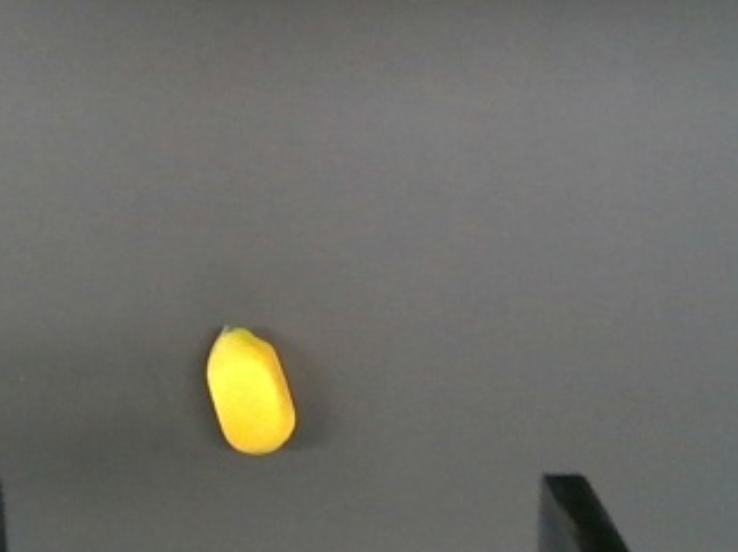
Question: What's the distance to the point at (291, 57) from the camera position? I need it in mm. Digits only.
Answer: 575

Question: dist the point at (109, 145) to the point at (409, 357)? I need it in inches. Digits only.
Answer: 9.4

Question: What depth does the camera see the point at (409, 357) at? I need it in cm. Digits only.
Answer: 62.8

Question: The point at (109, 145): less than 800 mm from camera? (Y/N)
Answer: Y

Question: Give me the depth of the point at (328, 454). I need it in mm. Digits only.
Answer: 642

